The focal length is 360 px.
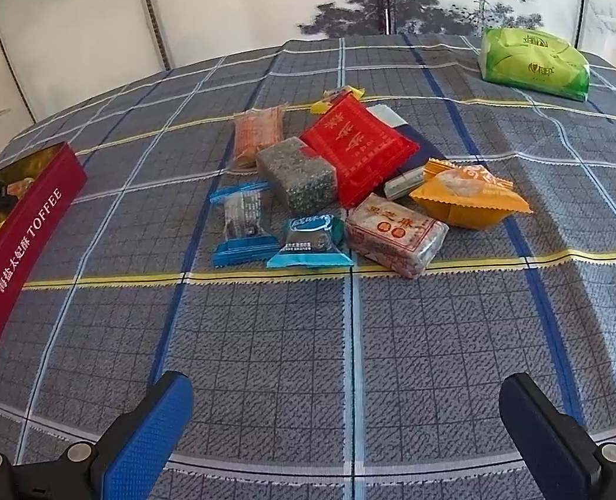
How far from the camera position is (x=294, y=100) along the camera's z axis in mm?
374

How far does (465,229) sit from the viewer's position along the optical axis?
0.21 metres

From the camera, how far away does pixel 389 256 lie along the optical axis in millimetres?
188

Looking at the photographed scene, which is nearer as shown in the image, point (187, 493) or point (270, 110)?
point (187, 493)

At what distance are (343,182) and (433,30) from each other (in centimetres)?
62.7

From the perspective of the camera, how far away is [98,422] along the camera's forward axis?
160mm

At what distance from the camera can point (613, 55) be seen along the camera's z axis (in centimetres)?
59.0

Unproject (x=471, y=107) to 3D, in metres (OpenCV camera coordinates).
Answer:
(0.154, -0.140, 0.306)

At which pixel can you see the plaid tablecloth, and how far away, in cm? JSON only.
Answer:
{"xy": [401, 340], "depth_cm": 16.9}

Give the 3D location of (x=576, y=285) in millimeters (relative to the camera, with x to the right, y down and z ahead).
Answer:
(153, 19, 165)

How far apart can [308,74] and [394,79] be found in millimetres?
113

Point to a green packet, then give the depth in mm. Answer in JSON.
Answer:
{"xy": [535, 60], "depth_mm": 314}

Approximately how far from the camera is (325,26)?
651mm

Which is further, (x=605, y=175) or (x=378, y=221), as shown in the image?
(x=605, y=175)

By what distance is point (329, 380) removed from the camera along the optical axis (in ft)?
0.53

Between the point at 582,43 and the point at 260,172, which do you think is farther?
the point at 582,43

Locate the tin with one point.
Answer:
(19, 247)

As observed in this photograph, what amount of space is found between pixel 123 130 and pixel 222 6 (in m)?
0.41

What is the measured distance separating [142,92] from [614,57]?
3.639 feet

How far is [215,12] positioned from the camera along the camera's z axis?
2.083ft
